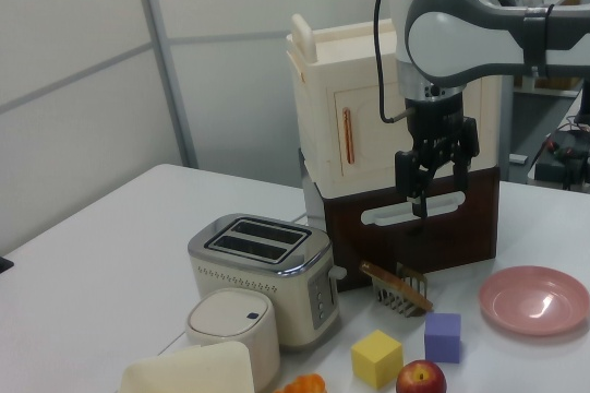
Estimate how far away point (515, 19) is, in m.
0.634
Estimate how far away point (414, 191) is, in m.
0.888
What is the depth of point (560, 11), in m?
0.622
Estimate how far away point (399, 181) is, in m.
0.891
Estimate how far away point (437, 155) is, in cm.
88.7
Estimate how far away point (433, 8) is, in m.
0.670
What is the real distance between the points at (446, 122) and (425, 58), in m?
0.174
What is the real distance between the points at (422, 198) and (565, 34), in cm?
33.5
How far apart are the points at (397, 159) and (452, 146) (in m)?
0.082
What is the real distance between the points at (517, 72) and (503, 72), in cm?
1.5
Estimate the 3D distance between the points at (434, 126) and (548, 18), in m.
0.255
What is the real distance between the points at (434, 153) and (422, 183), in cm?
4.4
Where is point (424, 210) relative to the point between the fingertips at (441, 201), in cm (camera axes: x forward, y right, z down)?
-3.9, -2.8, 1.5
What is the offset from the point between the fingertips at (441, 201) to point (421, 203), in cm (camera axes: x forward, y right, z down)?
-4.3, -3.3, 0.6
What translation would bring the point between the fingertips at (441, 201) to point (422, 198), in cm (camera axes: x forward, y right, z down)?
-5.0, -3.2, -0.1
